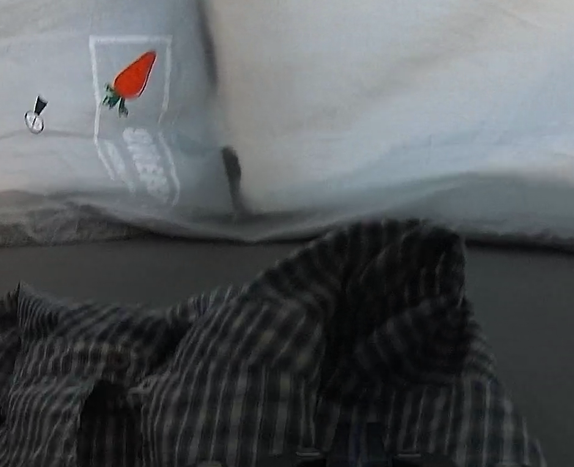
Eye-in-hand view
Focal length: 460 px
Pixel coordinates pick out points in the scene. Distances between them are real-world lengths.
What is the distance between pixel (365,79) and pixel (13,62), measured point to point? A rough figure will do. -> 14 inches.
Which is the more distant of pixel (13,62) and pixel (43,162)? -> Pixel (43,162).
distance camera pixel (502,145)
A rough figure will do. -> 12 inches.
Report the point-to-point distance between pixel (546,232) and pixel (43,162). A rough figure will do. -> 20 inches.
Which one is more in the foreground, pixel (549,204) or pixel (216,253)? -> Pixel (549,204).
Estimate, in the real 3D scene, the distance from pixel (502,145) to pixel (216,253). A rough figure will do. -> 10 inches.
